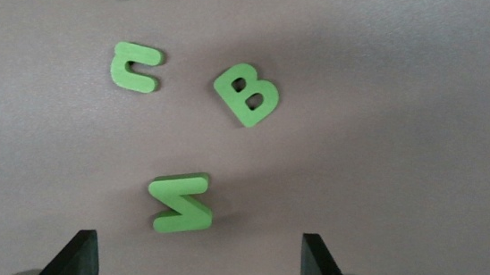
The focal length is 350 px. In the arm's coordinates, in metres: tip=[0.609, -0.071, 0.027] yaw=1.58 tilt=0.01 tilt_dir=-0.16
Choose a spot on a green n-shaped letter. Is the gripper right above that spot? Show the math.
Green n-shaped letter: pixel (190, 215)
Spot straight below the gripper: (203, 228)
Offset right in the image ~ -0.007 m
Offset up in the image ~ 0.008 m
Image right, in the arm's axes = (cos(yaw), sin(yaw)) = (cos(1.58), sin(1.58)) = (-0.009, 1.000)
Image up, in the arm's axes = (-sin(yaw), cos(yaw)) = (-1.000, -0.009)
Move = offset right * image right + offset up * image up = -0.007 * (-0.009, 1.000) + 0.008 * (-1.000, -0.009) = (-0.008, -0.007) m
Goal = tip + move = (0.609, -0.071) + (-0.008, -0.007) = (0.601, -0.078) m
Length of the move = sqrt((-0.008)**2 + (-0.007)**2) = 0.011 m
Lined up (within 0.02 m)? 0.011 < 0.02, so yes
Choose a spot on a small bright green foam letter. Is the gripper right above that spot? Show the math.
Small bright green foam letter: pixel (130, 53)
Spot straight below the gripper: (203, 228)
Offset right in the image ~ -0.034 m
Offset up in the image ~ 0.095 m
Image right, in the arm's axes = (cos(yaw), sin(yaw)) = (cos(1.58), sin(1.58)) = (-0.009, 1.000)
Image up, in the arm's axes = (-sin(yaw), cos(yaw)) = (-1.000, -0.009)
Move = offset right * image right + offset up * image up = -0.034 * (-0.009, 1.000) + 0.095 * (-1.000, -0.009) = (-0.095, -0.035) m
Goal = tip + move = (0.609, -0.071) + (-0.095, -0.035) = (0.514, -0.106) m
Length of the move = sqrt((-0.095)**2 + (-0.035)**2) = 0.101 m
Lined up (within 0.02 m)? 0.101 >= 0.02, so no
